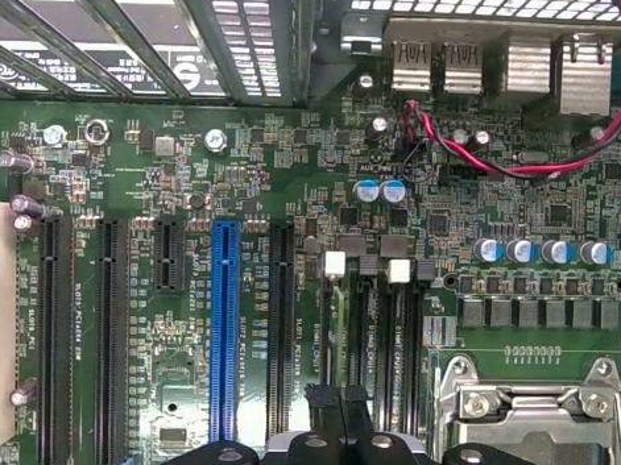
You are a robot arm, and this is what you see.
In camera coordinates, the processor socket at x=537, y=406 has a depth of 7.5 inches.
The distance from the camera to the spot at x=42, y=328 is 7.3 inches.
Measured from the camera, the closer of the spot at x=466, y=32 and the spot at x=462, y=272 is the spot at x=466, y=32.
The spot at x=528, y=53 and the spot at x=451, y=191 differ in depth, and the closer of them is the spot at x=528, y=53.
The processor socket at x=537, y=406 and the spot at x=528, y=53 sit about 4.9 inches from each other.
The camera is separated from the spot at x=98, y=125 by 7.5 inches.
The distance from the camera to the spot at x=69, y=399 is 7.5 inches.
